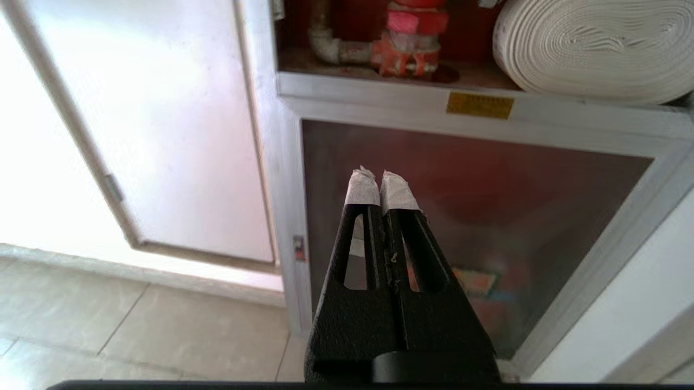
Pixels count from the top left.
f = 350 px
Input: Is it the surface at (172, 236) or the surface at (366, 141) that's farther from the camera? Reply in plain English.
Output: That would be the surface at (172, 236).
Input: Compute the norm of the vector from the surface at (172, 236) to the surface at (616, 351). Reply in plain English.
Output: Looks like 1238 millimetres.
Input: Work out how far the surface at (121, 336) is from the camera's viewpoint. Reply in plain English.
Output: Looks like 1178 millimetres.
